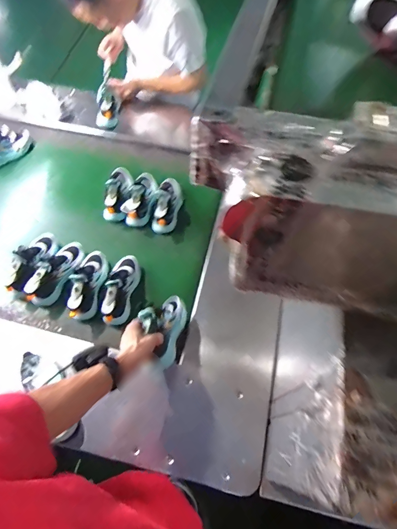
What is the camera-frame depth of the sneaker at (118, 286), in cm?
92.5
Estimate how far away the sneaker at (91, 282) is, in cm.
93.0
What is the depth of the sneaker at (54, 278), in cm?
95.9
